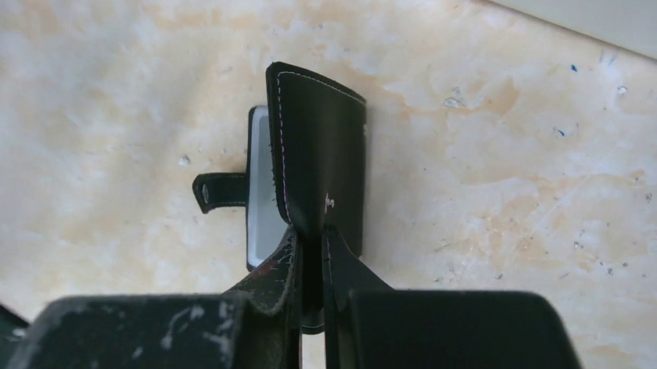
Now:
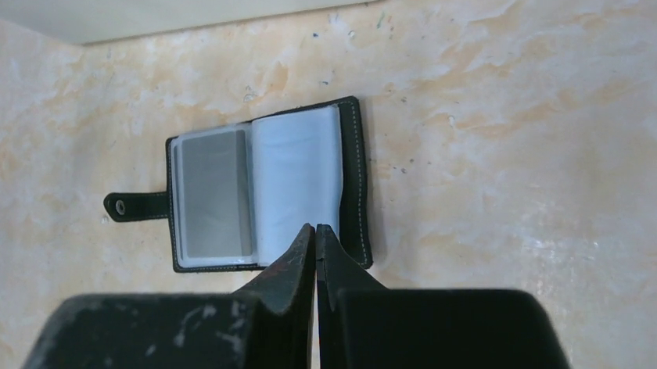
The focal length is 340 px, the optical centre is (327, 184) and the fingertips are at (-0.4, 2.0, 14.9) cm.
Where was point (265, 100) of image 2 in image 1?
[474, 116]
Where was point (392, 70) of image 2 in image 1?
[650, 157]
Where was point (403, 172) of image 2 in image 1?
[609, 272]
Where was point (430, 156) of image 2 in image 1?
[649, 271]
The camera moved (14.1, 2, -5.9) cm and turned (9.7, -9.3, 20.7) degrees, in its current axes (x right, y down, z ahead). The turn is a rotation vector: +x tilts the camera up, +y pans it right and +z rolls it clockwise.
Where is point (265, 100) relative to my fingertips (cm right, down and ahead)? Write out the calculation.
In image 1: (474, 116)
Lens distortion: small
Corrected for the turn = (474, 116) rotated by (-9.7, 9.3, -20.7) degrees = (512, 111)
Shift in x = 512 − 265 = 247 px
Pixels from centre = 512 − 327 = 185 px
Depth = (focal length × move right − pixels from centre × move ahead) / shift = (340 × 14.1 − 185 × (-5.9)) / 247 = (4794 − (-1091.5)) / 247 = 5885.5 / 247 = 23.8 cm
Right of the camera = (x − centre x) × depth / focal length = (265 − 327) × 23.8 / 340 = -4.3 cm
Down from the camera = (y − centre y) × depth / focal length = (100 − 184) × 23.8 / 340 = -5.9 cm
Offset = (right, down, depth) − fingertips = (-4.3, -5.9, 23.8) − (-0.4, 2.0, 14.9) = (-3.9, -7.9, 8.9) cm
Between the fingers? no
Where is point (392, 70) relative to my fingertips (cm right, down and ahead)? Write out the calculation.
In image 1: (650, 157)
Lens distortion: small
Corrected for the turn = (650, 157) rotated by (-9.7, 9.3, -20.7) degrees = (734, 73)
Shift in x = 734 − 392 = 342 px
Pixels from centre = 734 − 327 = 407 px
Depth = (focal length × move right − pixels from centre × move ahead) / shift = (340 × 14.1 − 407 × (-5.9)) / 342 = (4794 − (-2401.3)) / 342 = 7195.3 / 342 = 21.0 cm
Right of the camera = (x − centre x) × depth / focal length = (392 − 327) × 21.0 / 340 = 4.0 cm
Down from the camera = (y − centre y) × depth / focal length = (70 − 184) × 21.0 / 340 = -7.0 cm
Offset = (right, down, depth) − fingertips = (4.0, -7.0, 21.0) − (-0.4, 2.0, 14.9) = (4.4, -9.0, 6.1) cm
Between the fingers? no
